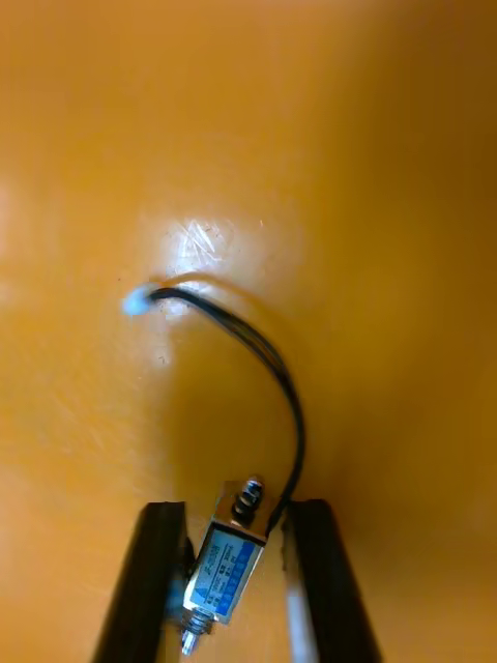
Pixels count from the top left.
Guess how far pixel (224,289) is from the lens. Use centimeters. Its depth is about 9.0 cm.
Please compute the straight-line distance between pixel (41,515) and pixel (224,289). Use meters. Around 0.093 m.
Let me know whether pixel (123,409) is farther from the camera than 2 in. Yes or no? Yes.
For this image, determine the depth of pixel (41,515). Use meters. It's 0.123 m away.
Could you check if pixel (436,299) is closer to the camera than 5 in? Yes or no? Yes.
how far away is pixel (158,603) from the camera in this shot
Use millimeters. Roughly 71 mm.
